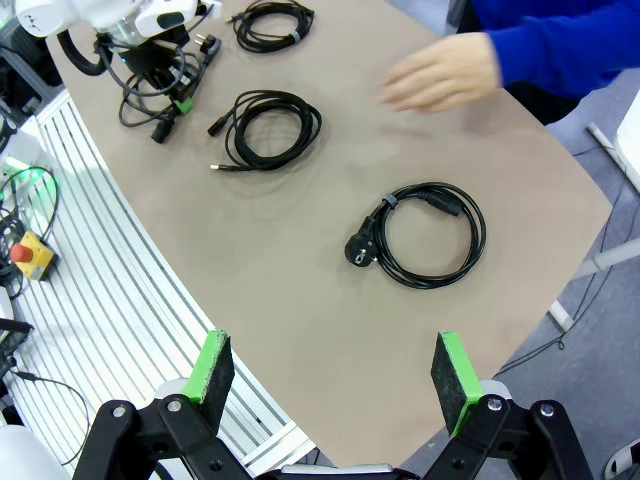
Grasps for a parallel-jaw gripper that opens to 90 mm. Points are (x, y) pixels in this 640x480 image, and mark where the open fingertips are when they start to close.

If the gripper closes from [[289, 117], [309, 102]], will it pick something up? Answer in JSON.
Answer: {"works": true}

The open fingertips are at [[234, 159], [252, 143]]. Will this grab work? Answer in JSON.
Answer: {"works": true}

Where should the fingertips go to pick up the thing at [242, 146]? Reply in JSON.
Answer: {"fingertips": [[229, 147], [252, 139]]}

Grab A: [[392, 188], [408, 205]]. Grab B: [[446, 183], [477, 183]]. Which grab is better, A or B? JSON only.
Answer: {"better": "A", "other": "finger_hits_object"}

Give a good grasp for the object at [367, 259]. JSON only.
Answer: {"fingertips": [[376, 196], [399, 215]]}

